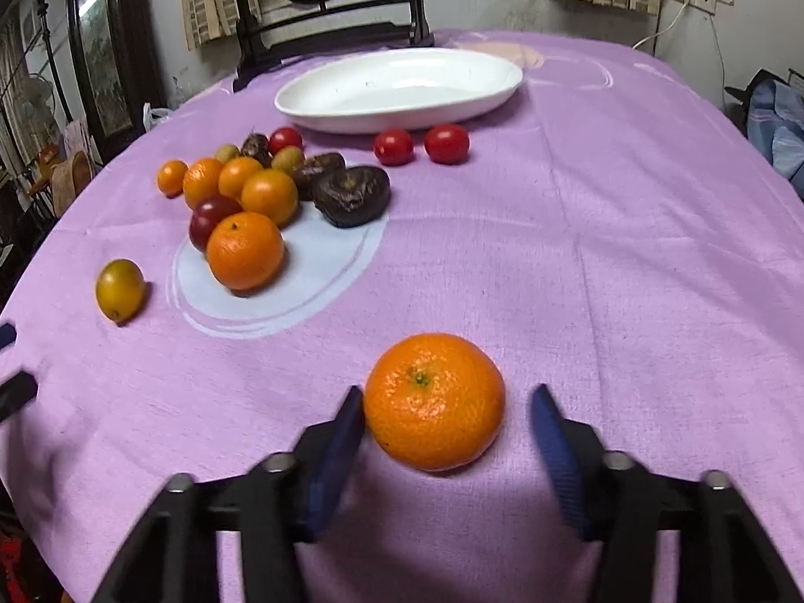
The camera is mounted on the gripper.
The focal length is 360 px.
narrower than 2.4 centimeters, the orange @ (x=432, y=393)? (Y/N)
N.
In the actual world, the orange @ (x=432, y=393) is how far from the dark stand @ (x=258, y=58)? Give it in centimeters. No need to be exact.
Roughly 75 centimeters.
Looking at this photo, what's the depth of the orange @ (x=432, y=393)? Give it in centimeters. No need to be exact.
Roughly 10 centimeters.
